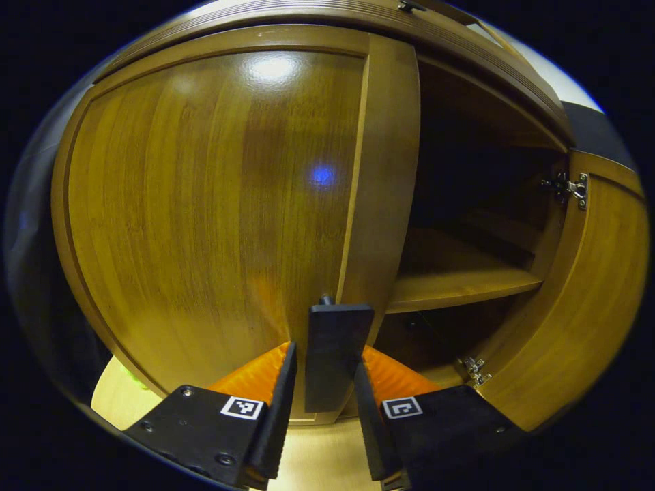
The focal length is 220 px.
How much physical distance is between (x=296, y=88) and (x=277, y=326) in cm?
14.5

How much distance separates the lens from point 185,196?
88 mm

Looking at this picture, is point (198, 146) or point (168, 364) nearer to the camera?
point (198, 146)

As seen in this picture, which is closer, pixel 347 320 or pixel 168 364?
pixel 347 320

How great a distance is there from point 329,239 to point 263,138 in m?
0.061

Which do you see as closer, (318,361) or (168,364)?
(318,361)

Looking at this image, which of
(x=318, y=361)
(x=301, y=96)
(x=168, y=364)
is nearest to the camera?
(x=301, y=96)

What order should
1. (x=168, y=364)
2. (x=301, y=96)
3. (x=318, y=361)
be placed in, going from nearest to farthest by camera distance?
(x=301, y=96) → (x=318, y=361) → (x=168, y=364)

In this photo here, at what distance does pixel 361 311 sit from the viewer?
3.60 inches

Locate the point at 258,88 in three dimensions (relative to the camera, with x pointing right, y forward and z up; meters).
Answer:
(-0.031, 0.071, 0.082)

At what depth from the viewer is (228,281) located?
4.23 inches

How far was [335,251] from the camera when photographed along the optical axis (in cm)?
10.5

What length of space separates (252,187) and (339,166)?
0.132ft

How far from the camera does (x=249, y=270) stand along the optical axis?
0.347ft

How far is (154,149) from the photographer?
0.076 meters

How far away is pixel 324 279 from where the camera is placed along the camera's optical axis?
0.110 m

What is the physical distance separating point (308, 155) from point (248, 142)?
0.092ft

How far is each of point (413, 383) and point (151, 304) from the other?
0.170 m

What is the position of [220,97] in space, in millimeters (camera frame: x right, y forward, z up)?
(-50, 71, 80)

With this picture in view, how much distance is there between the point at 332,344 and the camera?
9.8 centimetres

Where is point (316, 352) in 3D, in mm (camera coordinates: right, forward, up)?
(-5, 100, -62)

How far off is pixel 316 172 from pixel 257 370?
0.370 feet

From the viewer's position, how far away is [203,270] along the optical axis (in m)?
0.104
